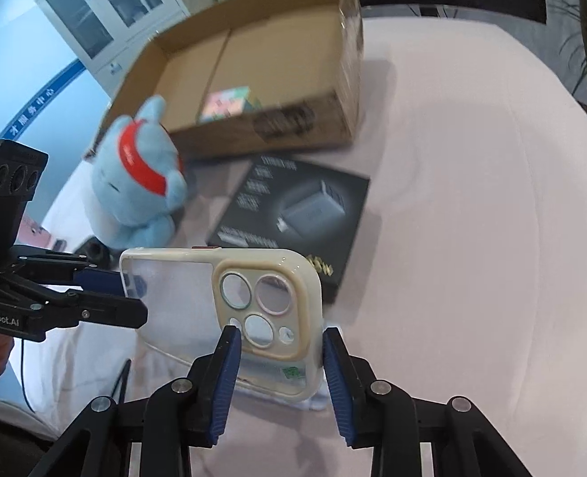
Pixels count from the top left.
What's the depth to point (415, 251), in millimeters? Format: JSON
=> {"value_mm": 210}
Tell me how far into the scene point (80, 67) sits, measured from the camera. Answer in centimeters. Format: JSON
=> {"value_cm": 103.3}
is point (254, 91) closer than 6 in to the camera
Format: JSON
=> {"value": false}
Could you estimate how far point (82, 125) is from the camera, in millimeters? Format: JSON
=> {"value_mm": 1223}
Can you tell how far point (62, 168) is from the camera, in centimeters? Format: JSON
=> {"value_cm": 118.2}
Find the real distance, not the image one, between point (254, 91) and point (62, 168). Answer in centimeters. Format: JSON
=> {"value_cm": 157.2}
